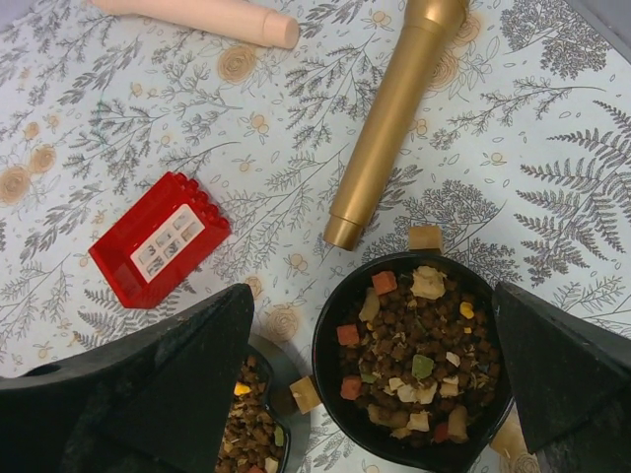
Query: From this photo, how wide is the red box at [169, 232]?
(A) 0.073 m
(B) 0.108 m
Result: A
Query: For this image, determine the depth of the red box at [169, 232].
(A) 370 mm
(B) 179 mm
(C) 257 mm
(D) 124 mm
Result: A
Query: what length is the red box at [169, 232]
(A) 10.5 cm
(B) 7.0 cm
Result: A
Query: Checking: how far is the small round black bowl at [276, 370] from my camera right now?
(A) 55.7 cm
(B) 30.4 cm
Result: B
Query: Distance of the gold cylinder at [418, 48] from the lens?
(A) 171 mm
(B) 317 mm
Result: B
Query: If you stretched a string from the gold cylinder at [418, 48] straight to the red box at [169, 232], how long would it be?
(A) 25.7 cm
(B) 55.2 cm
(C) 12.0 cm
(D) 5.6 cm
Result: A
